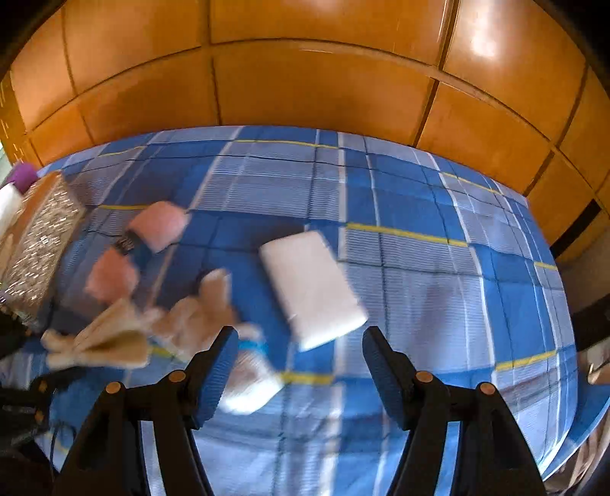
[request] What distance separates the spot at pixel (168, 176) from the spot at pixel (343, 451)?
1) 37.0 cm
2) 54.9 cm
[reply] 1) 37.0 cm
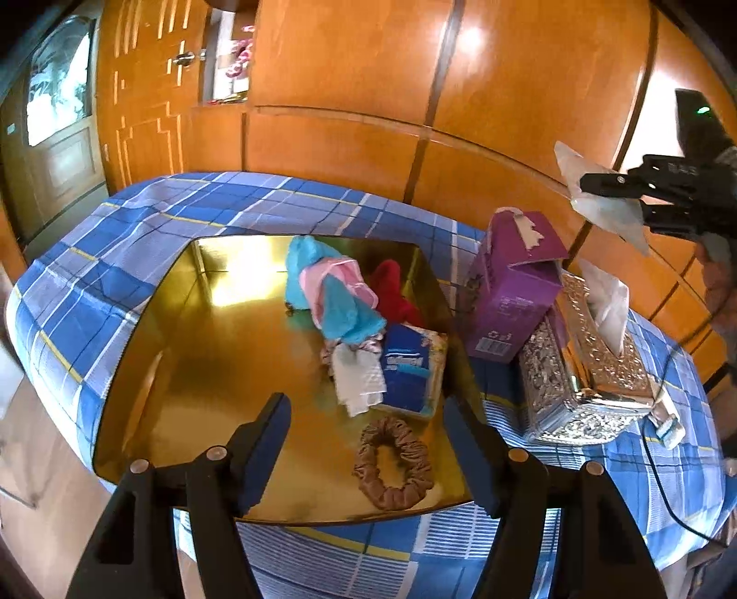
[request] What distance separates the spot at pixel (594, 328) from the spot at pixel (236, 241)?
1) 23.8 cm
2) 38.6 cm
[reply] 2) 38.6 cm
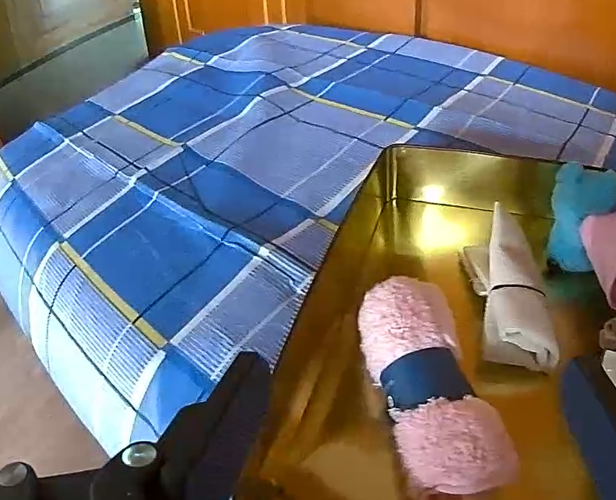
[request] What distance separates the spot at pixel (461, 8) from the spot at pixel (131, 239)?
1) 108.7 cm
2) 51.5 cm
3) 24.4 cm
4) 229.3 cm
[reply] 2) 51.5 cm
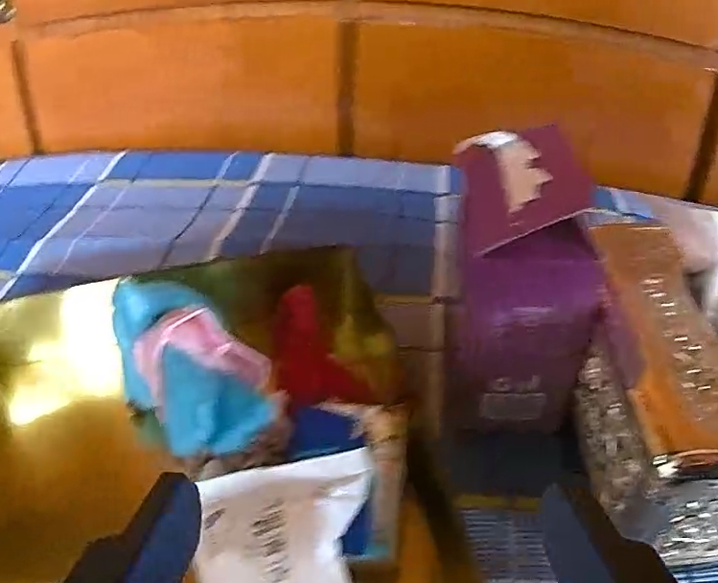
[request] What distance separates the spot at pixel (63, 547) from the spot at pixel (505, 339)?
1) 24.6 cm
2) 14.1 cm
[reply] 1) 24.6 cm
